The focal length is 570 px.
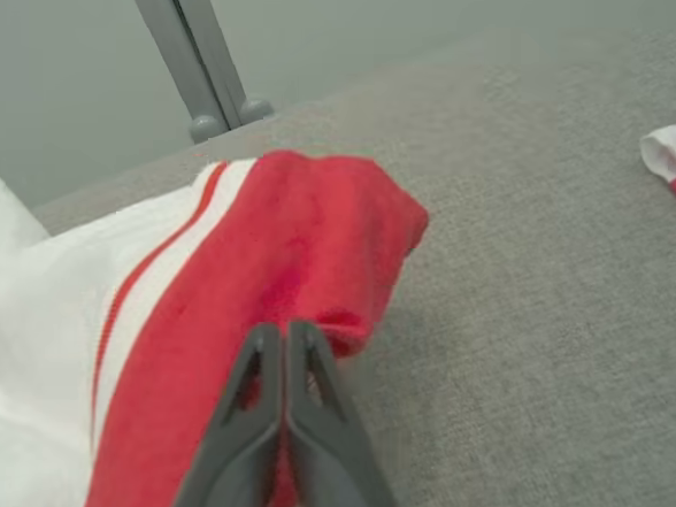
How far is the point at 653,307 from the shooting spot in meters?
0.183

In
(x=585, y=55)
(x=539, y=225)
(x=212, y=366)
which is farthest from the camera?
(x=585, y=55)

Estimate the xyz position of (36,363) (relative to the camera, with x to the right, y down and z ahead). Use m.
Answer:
(-0.088, 0.032, 0.154)

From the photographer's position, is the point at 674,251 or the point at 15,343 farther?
the point at 674,251

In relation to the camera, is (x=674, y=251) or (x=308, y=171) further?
(x=674, y=251)

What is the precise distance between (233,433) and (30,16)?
66.6 centimetres

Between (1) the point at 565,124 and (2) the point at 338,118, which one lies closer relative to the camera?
(1) the point at 565,124

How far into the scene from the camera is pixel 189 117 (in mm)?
697

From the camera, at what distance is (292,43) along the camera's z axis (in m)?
0.669

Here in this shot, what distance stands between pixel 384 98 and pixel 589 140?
0.395ft

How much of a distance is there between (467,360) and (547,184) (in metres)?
0.090

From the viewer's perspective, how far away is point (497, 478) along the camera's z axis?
15.4 centimetres

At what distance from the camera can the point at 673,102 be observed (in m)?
0.256

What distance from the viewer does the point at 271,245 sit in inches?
5.09

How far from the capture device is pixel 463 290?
8.04 inches

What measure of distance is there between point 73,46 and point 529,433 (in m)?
0.639

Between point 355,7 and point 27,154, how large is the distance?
0.432 metres

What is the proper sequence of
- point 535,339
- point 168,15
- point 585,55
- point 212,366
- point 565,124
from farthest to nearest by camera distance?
point 168,15, point 585,55, point 565,124, point 535,339, point 212,366

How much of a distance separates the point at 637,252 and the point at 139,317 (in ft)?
0.534

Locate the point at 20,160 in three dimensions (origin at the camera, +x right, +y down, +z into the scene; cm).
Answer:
(-39.9, -11.8, 67.5)

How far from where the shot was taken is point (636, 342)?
6.91 inches

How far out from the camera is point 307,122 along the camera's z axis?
1.115ft

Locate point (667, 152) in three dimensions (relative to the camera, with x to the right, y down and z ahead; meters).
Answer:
(0.118, -0.036, 0.223)
